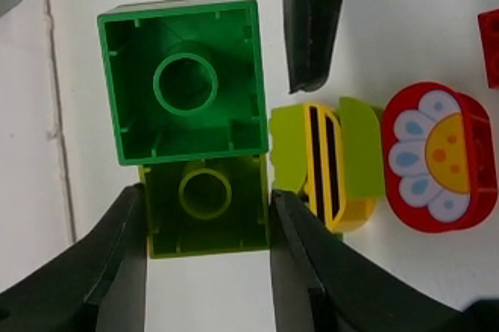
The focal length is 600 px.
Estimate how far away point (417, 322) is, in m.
0.07
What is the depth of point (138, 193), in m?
0.14
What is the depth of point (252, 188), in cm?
14.8
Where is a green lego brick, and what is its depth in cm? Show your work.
Position in the image: (182, 59)
Opposite edges: (176, 1), (191, 158)
Span in the image = √((191 - 176)² + (158 - 1)²) = 158 px
True span ≈ 3.2 cm
Distance from the camera = focal length · true span / span in the image = 600 · 3.2 / 158 = 12.2 cm
